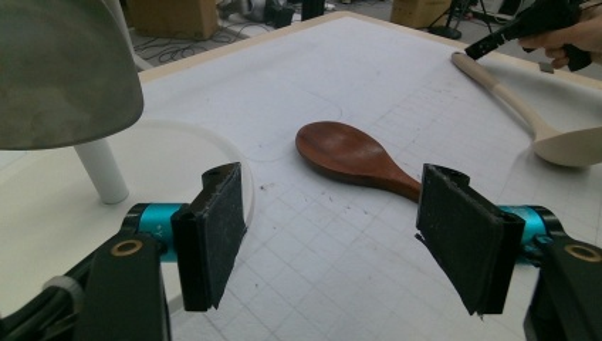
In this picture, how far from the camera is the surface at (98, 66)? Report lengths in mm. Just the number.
138
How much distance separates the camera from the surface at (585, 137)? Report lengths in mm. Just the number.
286
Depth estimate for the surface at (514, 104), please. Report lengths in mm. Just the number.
385
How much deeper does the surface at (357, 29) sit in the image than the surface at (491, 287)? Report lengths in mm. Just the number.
530
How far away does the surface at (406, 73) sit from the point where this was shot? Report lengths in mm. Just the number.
462
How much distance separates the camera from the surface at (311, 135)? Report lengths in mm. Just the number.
303
